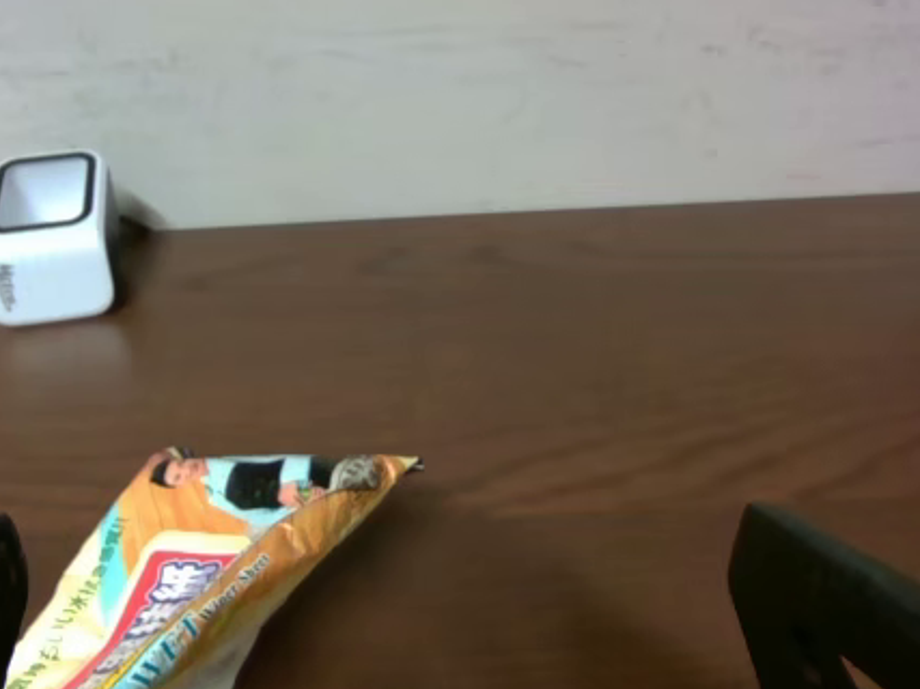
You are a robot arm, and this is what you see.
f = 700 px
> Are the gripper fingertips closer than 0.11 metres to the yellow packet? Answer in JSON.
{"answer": false}
